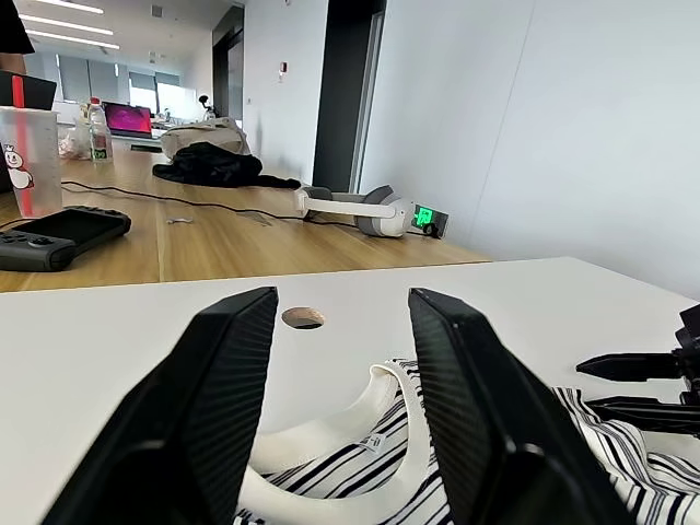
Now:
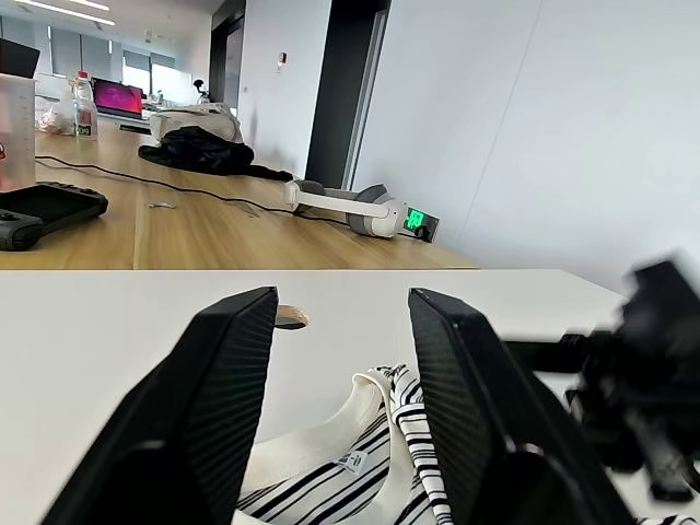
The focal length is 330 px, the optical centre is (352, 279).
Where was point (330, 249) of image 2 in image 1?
[341, 252]
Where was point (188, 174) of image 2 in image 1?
[201, 189]
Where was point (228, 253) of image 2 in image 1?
[244, 261]
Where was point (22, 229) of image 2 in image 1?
[57, 251]
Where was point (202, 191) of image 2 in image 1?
[216, 205]
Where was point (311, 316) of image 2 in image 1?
[326, 316]
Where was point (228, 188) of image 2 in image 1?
[239, 200]
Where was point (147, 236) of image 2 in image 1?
[169, 251]
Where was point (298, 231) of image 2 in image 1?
[309, 236]
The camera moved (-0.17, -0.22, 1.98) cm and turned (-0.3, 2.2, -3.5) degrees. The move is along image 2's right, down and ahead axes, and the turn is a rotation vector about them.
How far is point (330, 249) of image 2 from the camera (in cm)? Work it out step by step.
In image 1: (341, 252)
Lens distortion: small
Corrected for the turn = (341, 252) rotated by (0.3, -2.2, 3.5) degrees = (330, 249)
Shift in x = 330 - 330 = 0 px, too small to triangulate
Depth by eye: about 62.5 cm
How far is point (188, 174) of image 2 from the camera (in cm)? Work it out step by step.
In image 1: (201, 189)
Lens distortion: small
Corrected for the turn = (201, 189) rotated by (0.3, -2.2, 3.5) degrees = (191, 176)
Shift in x = 191 - 188 = 3 px, too small to triangulate
Depth by eye: about 92.9 cm
